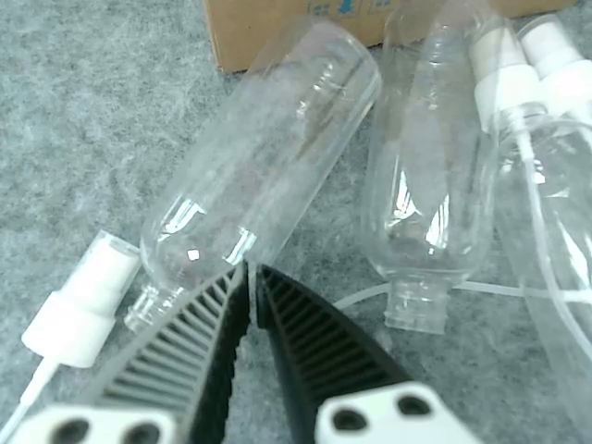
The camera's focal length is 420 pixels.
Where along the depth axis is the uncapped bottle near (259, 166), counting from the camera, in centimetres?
~16.5 cm
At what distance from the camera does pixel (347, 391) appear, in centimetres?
~8.1 cm
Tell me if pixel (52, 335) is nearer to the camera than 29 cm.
yes
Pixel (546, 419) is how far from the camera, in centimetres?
~15.3 cm
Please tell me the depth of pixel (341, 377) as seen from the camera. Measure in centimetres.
~8.5 cm
